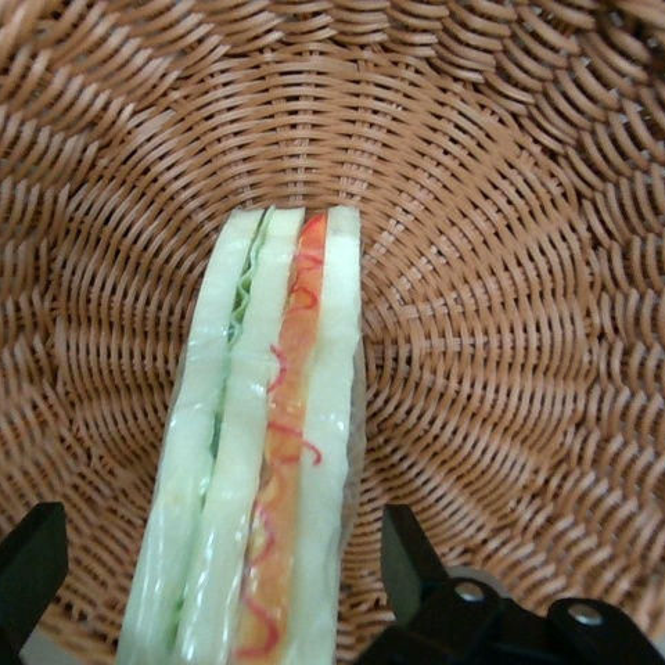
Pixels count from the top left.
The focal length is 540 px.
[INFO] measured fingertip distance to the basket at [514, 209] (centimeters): 14.5
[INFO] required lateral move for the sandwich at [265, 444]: right
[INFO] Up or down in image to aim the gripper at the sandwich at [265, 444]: up
